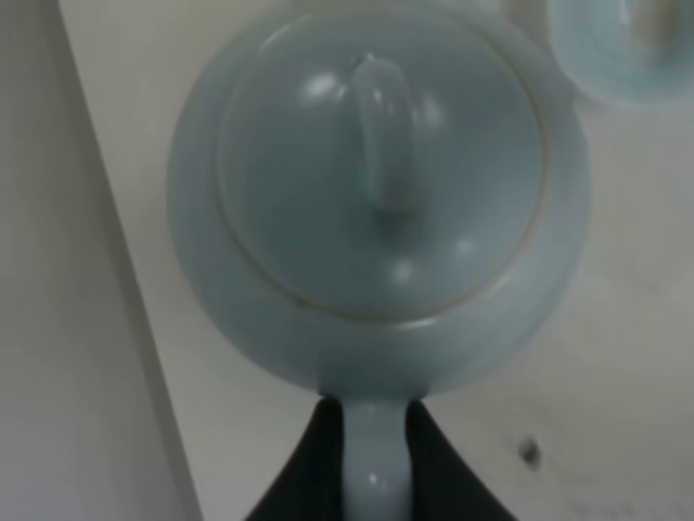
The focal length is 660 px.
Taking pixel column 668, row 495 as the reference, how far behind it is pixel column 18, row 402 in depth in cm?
8.4 cm
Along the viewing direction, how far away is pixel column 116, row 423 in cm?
38.8 cm
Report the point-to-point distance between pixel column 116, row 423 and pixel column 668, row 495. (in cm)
29.2 cm
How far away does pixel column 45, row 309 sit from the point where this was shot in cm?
36.2 cm
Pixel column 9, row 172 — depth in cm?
35.5 cm
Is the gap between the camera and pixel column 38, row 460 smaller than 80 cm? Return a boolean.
True
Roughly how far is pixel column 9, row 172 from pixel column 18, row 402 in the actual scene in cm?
12.1 cm
